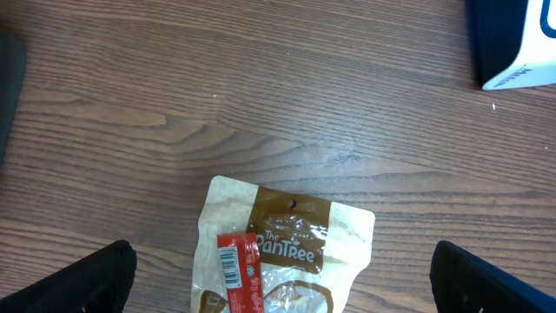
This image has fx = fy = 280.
How far the fingers are from the red stick packet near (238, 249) in cm?

14.5 cm.

